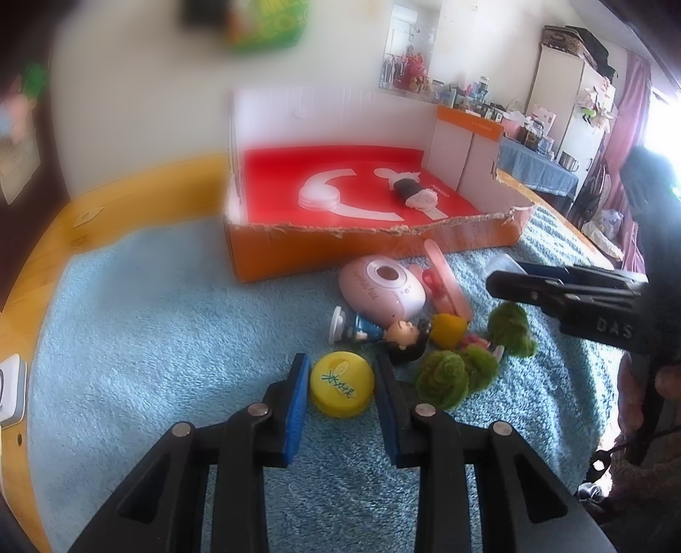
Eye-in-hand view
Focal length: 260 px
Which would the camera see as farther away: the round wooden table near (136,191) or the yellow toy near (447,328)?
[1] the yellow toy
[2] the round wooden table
2

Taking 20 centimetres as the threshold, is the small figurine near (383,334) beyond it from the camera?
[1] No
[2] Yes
1

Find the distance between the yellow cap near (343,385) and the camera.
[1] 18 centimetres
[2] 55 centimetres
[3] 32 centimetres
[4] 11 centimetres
4

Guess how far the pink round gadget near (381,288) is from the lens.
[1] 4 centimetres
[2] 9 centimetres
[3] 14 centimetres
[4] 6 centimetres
3

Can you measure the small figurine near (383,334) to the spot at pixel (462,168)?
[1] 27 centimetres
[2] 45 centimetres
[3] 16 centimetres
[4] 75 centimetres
1

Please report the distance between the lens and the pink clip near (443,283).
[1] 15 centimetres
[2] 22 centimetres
1

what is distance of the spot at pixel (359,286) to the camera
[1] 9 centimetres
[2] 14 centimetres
2

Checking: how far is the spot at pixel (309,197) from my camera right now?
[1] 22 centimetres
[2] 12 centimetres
1

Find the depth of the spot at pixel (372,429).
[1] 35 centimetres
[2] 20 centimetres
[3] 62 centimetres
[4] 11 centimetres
4

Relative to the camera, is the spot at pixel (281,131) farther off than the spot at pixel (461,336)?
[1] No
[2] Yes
2

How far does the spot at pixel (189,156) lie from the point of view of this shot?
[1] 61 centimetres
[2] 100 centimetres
2

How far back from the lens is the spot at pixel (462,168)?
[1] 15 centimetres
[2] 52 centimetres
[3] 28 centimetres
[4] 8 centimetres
3

